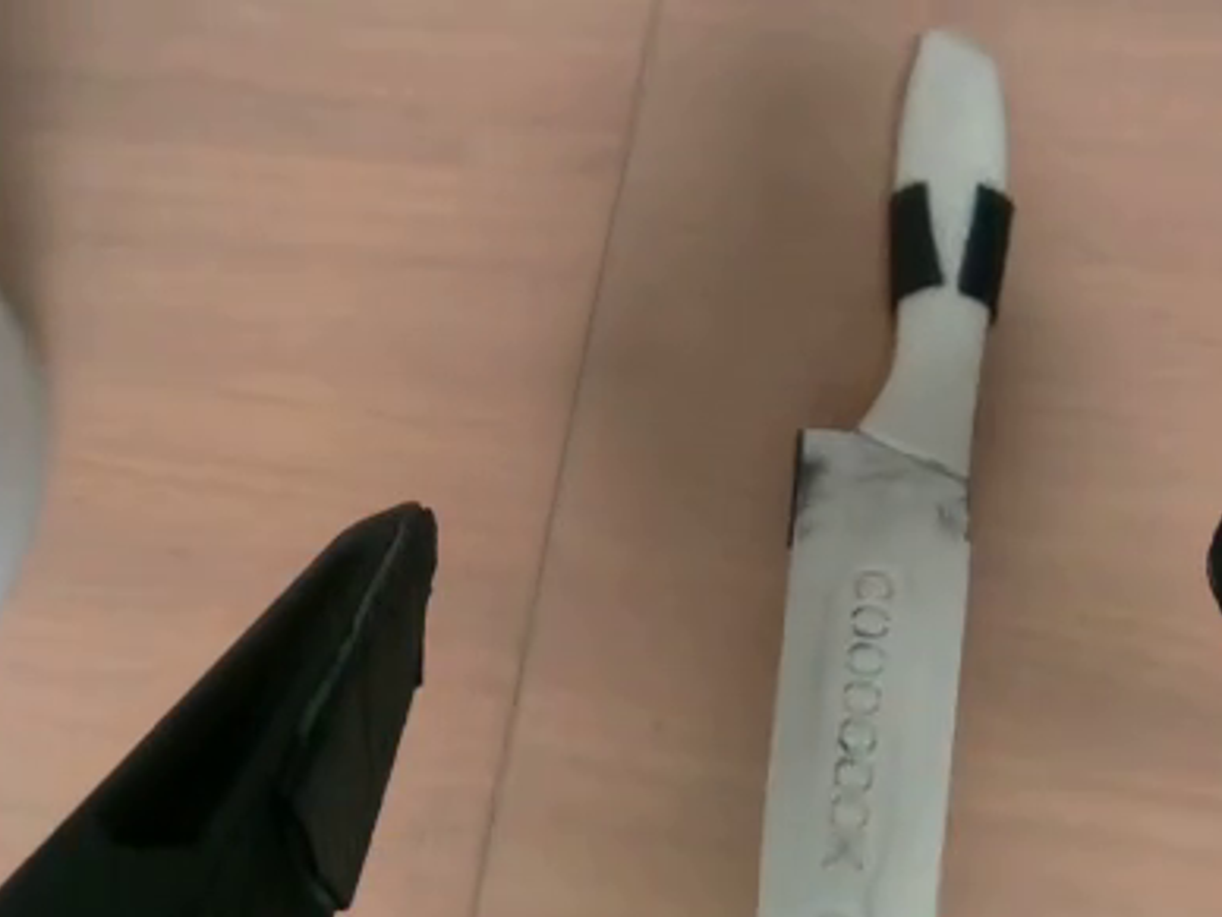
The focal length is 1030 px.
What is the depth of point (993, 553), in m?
0.273
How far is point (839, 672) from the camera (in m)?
0.255
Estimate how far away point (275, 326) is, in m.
0.304
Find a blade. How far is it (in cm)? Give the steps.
Position in the image: (880, 477)
Opposite edges: (790, 563), (965, 582)
Apparent size = sqrt((965 - 790)^2 + (582 - 563)^2) = 176 px
Physical size: about 4.5 cm
Distance from the camera = focal length * physical size / apparent size = 1030 * 4.5 / 176 = 26.3 cm
